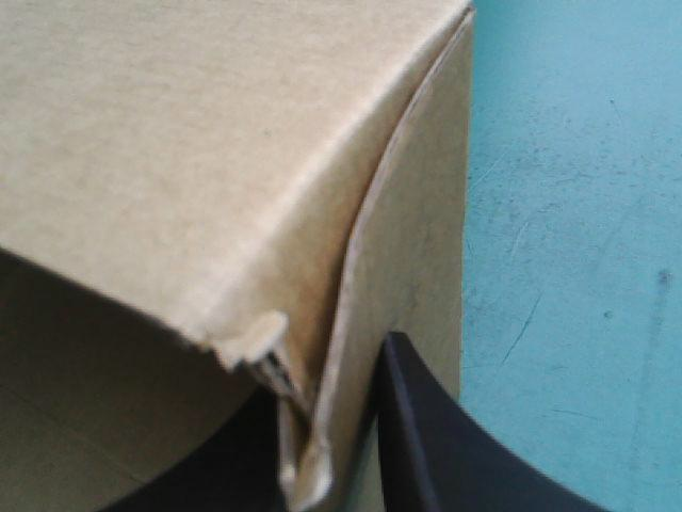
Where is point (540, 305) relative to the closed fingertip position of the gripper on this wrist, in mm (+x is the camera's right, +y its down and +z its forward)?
(98, 5, 140)

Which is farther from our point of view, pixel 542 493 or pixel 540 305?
pixel 540 305

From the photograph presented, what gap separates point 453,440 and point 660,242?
24.7 centimetres

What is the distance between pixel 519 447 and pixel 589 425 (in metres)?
0.031

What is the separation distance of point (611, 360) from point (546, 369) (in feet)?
0.094

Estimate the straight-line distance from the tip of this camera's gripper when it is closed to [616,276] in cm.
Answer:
19.8

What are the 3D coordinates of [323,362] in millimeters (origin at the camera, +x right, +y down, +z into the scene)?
(-3, 21, 86)

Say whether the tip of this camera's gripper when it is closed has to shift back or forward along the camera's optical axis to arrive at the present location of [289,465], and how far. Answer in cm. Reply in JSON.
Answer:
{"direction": "back", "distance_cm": 5.3}

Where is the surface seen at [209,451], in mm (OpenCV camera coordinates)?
(-18, 30, 73)

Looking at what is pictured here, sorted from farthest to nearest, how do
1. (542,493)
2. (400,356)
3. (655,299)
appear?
(655,299) > (400,356) > (542,493)

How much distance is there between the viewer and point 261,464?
0.229 ft

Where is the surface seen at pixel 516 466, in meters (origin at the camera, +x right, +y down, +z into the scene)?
(0.023, 0.031, 0.070)

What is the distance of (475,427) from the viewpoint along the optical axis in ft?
0.267

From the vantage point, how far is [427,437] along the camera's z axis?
3.04 inches

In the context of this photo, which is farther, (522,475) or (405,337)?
(405,337)

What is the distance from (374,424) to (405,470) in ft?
0.111

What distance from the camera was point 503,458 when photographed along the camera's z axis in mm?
72

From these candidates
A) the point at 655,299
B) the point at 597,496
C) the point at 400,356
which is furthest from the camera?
the point at 655,299

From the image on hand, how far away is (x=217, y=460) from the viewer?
0.233ft

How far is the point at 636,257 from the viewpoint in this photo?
0.886ft

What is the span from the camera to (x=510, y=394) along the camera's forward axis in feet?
0.779

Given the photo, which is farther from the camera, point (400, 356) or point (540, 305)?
point (540, 305)

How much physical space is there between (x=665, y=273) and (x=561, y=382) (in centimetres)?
8.1

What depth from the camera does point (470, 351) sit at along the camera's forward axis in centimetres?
25.4

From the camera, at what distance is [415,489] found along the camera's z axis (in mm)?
68
